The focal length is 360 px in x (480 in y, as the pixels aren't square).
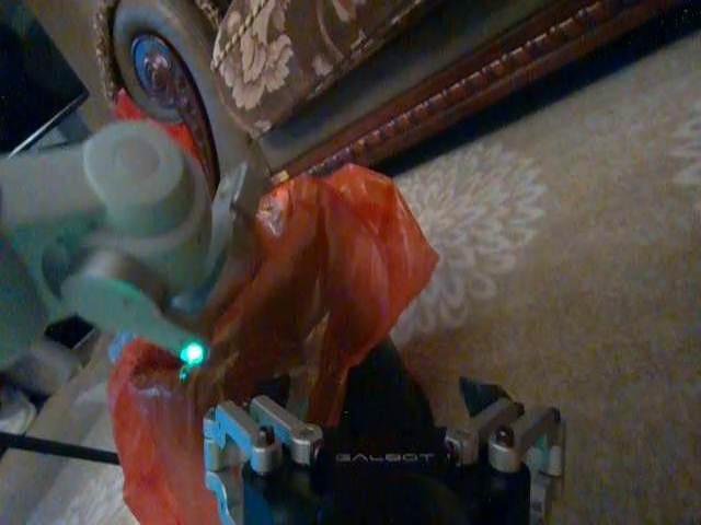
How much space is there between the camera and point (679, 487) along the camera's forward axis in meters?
0.28

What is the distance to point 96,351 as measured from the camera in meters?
1.61

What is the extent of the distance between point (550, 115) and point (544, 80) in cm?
13.6

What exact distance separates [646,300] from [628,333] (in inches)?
1.54

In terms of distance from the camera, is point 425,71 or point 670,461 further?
point 425,71

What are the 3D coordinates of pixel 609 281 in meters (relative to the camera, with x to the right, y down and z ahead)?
(0.307, 0.011, 0.424)

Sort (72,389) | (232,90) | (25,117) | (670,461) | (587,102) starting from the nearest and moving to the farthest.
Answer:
1. (670,461)
2. (587,102)
3. (232,90)
4. (72,389)
5. (25,117)

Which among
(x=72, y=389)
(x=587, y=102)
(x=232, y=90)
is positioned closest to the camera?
(x=587, y=102)

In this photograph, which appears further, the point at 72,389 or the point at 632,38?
the point at 72,389

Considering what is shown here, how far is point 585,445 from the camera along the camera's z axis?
1.109 ft

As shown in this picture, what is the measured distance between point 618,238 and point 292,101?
1.980 feet

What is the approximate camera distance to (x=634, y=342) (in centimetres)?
36.8

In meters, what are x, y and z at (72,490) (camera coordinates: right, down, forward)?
(-0.689, 0.408, 0.865)

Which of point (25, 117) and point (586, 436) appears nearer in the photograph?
point (586, 436)

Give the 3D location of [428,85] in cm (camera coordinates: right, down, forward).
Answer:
(15.3, -28.2, 72.7)

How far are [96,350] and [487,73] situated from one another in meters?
1.82

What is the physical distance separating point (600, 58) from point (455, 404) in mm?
647

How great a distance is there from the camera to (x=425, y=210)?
2.501ft

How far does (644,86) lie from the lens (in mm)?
594

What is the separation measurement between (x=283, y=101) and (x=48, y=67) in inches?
76.79

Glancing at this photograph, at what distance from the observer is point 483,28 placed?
651 millimetres

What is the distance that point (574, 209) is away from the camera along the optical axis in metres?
0.52

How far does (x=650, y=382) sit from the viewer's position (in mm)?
340
